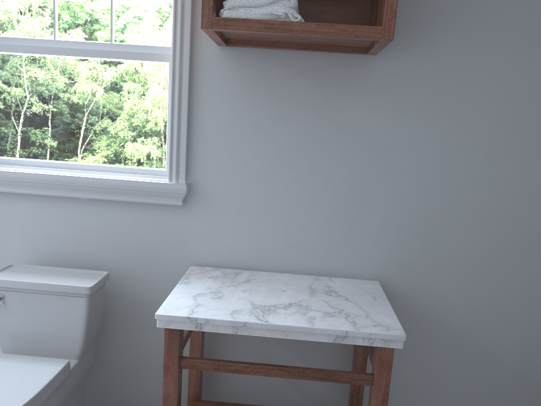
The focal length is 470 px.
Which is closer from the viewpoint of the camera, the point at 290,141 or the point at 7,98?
the point at 290,141

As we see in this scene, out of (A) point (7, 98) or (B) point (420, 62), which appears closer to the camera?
(B) point (420, 62)

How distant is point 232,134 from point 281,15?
22.7 inches

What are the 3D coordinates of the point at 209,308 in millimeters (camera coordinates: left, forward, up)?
(211, 1623, -367)

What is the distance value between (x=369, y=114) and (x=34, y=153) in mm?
13131

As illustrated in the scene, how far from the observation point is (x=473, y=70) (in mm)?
1892

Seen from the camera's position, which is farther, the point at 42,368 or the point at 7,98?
the point at 7,98

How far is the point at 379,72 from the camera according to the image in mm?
1914

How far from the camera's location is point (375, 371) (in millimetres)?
1570

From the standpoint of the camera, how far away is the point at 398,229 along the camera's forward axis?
6.62 ft

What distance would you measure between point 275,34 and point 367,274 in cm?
108

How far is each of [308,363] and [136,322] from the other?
32.0 inches

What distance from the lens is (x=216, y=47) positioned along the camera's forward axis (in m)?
1.93

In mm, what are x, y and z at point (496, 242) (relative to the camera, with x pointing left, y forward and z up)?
(-965, 2002, -168)

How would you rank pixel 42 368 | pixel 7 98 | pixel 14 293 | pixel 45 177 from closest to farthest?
1. pixel 42 368
2. pixel 14 293
3. pixel 45 177
4. pixel 7 98

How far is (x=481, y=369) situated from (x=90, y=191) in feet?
6.25

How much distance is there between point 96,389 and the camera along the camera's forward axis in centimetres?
222

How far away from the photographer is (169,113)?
2.03 m

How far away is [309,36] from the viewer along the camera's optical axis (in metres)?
1.59

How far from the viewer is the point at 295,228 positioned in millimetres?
2041

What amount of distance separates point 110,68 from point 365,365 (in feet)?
44.0

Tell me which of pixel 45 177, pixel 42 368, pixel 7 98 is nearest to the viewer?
pixel 42 368

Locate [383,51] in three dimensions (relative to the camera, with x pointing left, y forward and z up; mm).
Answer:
(-460, 1900, 614)
